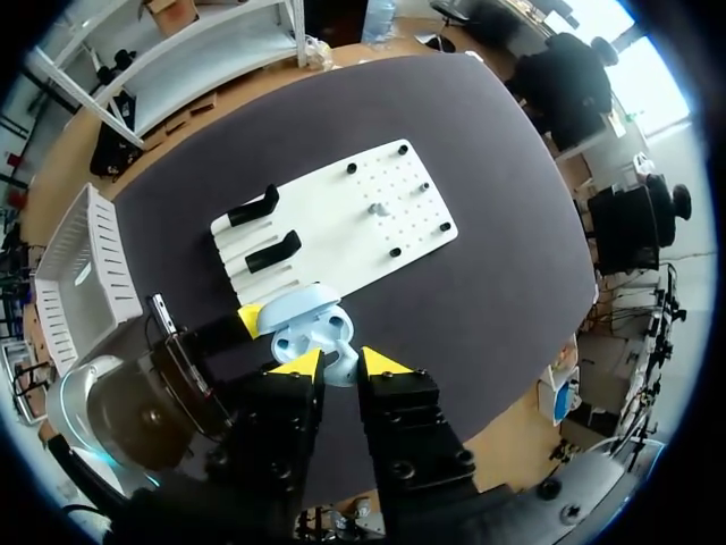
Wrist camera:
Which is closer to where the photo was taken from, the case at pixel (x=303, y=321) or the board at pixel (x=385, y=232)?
the case

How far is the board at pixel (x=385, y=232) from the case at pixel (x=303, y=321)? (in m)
approx. 0.192 m

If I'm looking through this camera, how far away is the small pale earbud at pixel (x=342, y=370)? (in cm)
approx. 10.3 cm

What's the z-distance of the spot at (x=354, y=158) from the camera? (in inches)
approx. 11.7 in

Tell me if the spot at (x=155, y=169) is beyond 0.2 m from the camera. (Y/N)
Y

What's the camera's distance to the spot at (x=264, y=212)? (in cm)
approx. 26.7 cm

